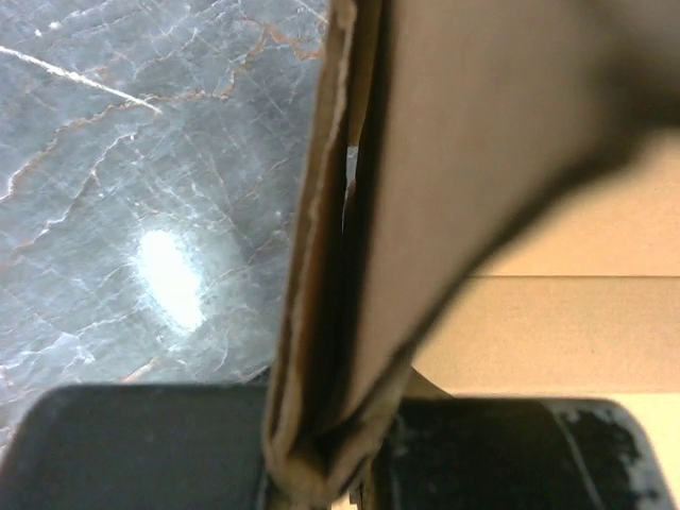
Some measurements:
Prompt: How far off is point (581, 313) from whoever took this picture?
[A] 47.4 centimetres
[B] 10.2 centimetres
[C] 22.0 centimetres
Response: C

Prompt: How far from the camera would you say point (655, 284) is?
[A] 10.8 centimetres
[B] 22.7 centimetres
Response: B

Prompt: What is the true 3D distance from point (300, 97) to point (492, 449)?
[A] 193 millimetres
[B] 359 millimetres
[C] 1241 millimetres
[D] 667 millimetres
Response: A

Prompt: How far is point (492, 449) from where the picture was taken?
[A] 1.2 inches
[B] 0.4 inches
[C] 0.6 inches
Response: A

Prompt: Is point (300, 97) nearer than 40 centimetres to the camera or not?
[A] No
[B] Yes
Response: B

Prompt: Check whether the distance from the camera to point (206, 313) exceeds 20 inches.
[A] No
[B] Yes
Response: A

